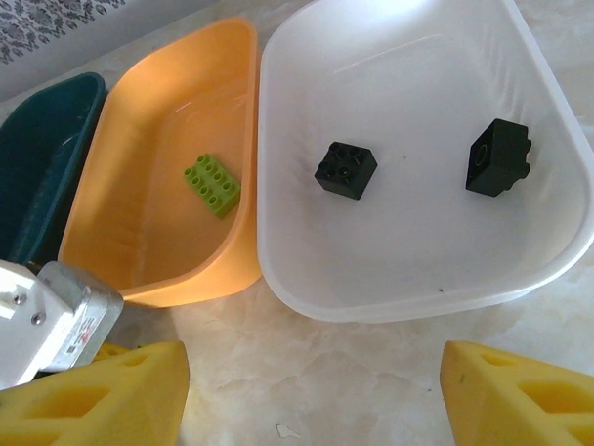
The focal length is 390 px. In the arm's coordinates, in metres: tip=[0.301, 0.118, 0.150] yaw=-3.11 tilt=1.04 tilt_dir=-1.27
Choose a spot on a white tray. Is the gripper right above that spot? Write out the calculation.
White tray: at (552, 143)
Spot straight below the gripper: (422, 401)
Error right in the image ≈ 0.088 m
Error up in the image ≈ 0.107 m
Image right, in the arm's axes = (cos(yaw), sin(yaw)) = (cos(-3.11), sin(-3.11)) = (-1.000, -0.032)
Image up, in the arm's axes = (-sin(yaw), cos(yaw)) = (0.032, -1.000)
Move = error right × image right + error up × image up = 0.088 × (-1.000, -0.032) + 0.107 × (0.032, -1.000) = (-0.085, -0.110) m
New position = tip + move = (0.301, 0.118) + (-0.085, -0.110) = (0.216, 0.008) m
Length of the move = √((-0.085)² + (-0.110)²) = 0.139 m
Lined up (within 0.02 m)? 0.139 ≥ 0.02, so no
